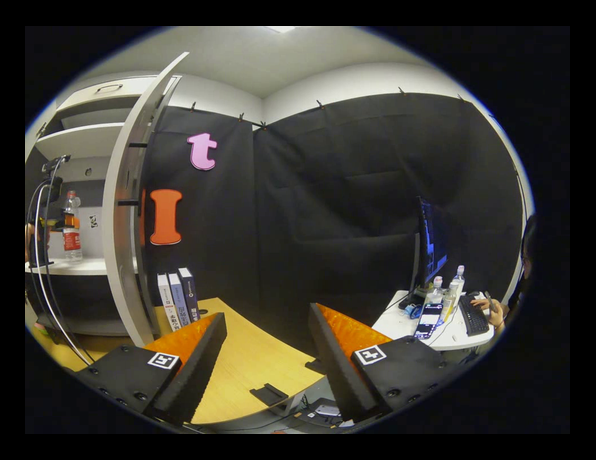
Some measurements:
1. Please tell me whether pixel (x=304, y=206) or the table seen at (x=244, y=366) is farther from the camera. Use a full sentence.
Of pixel (x=304, y=206) and the table seen at (x=244, y=366), the one sitting further away is pixel (x=304, y=206).
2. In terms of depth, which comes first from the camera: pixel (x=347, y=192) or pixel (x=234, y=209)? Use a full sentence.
In this photo, of pixel (x=347, y=192) and pixel (x=234, y=209), the one closer to the camera is pixel (x=347, y=192).
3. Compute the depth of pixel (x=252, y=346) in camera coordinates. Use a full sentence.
From where the picture was taken, pixel (x=252, y=346) is about 0.456 m away.
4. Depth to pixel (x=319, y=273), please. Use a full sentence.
Judging by eye, pixel (x=319, y=273) is 0.941 m from the camera.
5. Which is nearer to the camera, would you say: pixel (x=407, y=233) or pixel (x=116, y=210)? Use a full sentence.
Between pixel (x=116, y=210) and pixel (x=407, y=233), the nearer to the camera turns out to be pixel (x=116, y=210).
